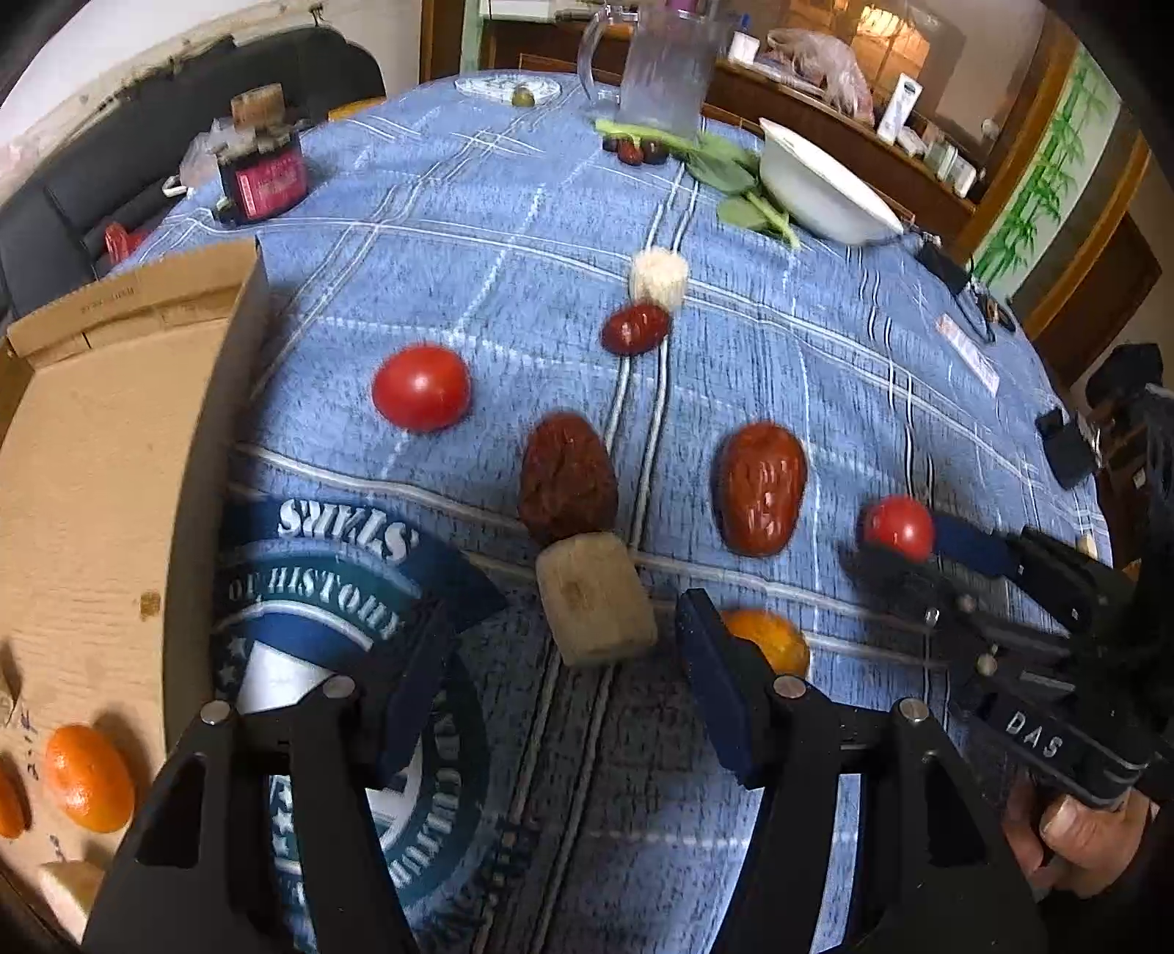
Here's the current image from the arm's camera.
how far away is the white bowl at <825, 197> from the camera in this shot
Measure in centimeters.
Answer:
I'd estimate 25 cm.
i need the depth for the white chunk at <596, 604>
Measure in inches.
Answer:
The depth is 4 in.
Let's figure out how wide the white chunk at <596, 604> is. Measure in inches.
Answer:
1 in or so.
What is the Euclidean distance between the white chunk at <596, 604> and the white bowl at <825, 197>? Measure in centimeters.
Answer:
Best guess: 34 cm.
